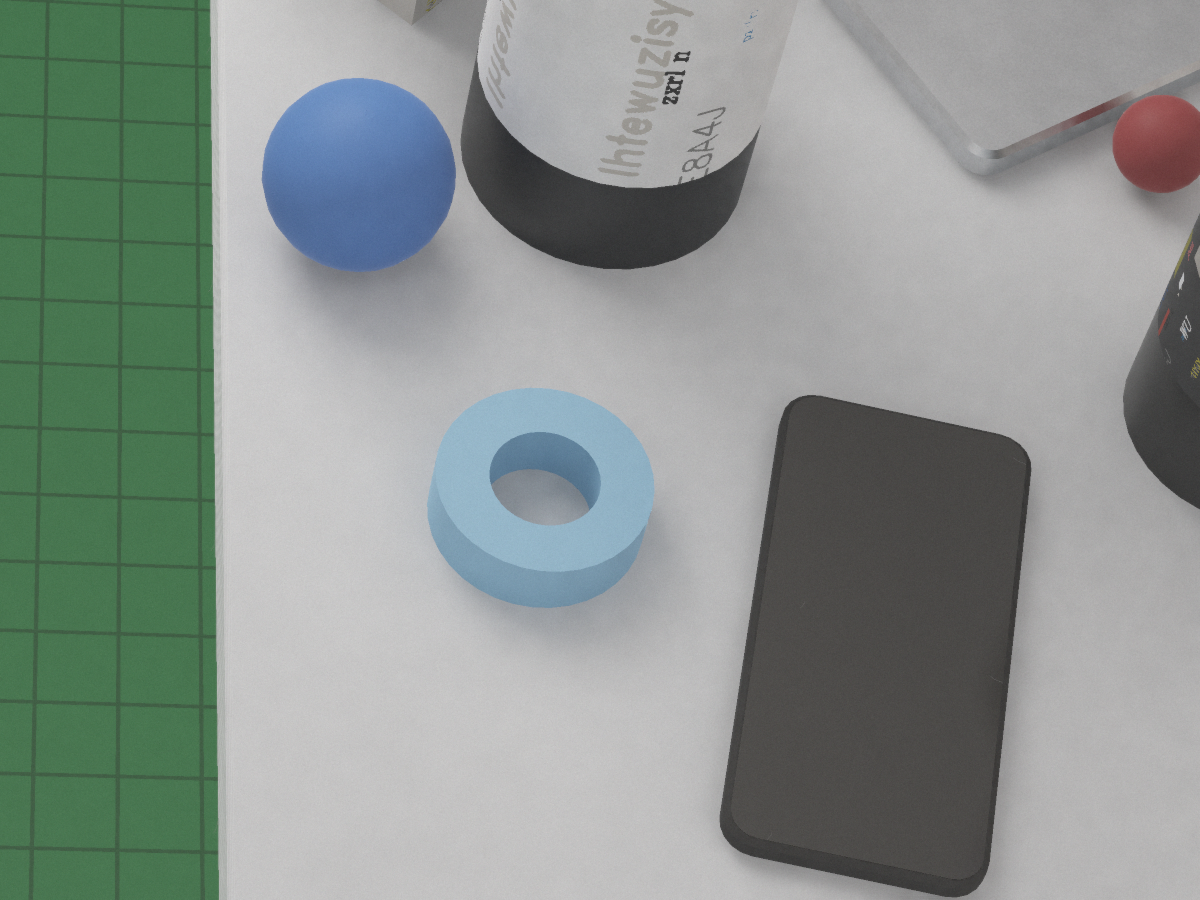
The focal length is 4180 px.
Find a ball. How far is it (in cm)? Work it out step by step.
Pixel: (358, 174)
Endpoints: (262, 175), (455, 175)
Size in the image = 455 - 262 = 193 px
Real size ≈ 5.6 cm
Depth = focal length × real size / size in the image = 4180 × 5.6 / 193 = 121.3 cm
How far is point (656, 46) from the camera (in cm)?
117.0
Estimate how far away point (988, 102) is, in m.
1.30
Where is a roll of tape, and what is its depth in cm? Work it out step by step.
Pixel: (521, 545)
Endpoints: (434, 466), (645, 529)
Size in the image = √((645 - 434)² + (529 - 466)²) = 220 px
Real size ≈ 6.2 cm
Depth = focal length × real size / size in the image = 4180 × 6.2 / 220 = 117.8 cm
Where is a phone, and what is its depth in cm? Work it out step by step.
Pixel: (879, 648)
Endpoints: (748, 625), (1010, 665)
Size in the image = √((1010 - 748)² + (665 - 625)²) = 265 px
Real size ≈ 7.6 cm
Depth = focal length × real size / size in the image = 4180 × 7.6 / 265 = 119.9 cm
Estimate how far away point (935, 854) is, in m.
1.15
